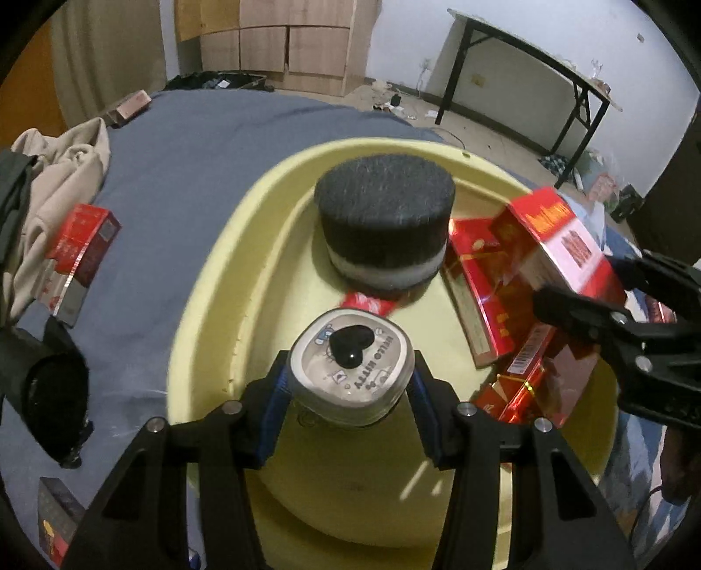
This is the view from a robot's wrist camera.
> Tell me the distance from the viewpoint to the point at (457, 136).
1.241 meters
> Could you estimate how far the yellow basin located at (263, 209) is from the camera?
0.123 meters
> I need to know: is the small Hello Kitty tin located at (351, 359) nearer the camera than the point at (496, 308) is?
yes
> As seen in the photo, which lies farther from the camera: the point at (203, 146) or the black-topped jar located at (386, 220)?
the point at (203, 146)
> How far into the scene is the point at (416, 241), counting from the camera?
0.112 meters
